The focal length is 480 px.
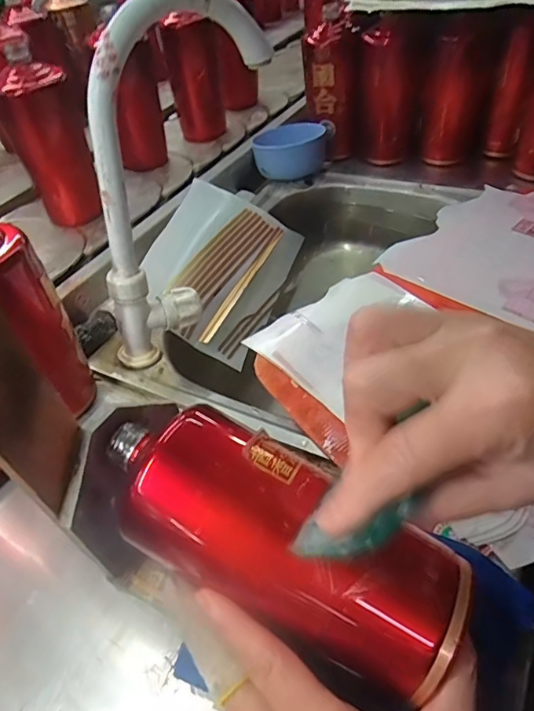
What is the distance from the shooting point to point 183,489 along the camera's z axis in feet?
0.814

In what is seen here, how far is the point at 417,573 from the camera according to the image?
22.1 cm

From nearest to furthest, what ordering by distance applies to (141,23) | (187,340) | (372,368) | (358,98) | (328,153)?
(372,368), (141,23), (187,340), (358,98), (328,153)

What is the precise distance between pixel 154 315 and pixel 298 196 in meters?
0.360

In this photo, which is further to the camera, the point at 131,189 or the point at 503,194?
the point at 131,189

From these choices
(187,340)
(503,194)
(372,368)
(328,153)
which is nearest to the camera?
(372,368)

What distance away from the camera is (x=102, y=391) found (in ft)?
1.533

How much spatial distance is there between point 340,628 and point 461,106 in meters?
0.673

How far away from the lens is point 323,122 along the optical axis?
706 millimetres

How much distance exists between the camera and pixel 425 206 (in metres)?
0.670

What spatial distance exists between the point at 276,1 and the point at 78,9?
629 millimetres

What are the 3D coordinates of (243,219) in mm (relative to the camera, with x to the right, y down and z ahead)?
(-33, -186, 650)

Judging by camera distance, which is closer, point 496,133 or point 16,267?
point 16,267

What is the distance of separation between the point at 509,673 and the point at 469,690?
67 mm

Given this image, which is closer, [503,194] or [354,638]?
[354,638]

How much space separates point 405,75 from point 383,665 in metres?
0.664

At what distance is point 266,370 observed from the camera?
1.481 ft

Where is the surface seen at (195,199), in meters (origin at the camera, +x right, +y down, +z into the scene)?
(-0.095, -0.206, 0.631)

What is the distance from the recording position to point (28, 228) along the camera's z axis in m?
0.620

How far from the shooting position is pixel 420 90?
0.638m

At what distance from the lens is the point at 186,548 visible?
23.9cm

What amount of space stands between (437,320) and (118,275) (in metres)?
0.304

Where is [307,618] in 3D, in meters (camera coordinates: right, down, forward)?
(0.019, 0.124, 0.226)
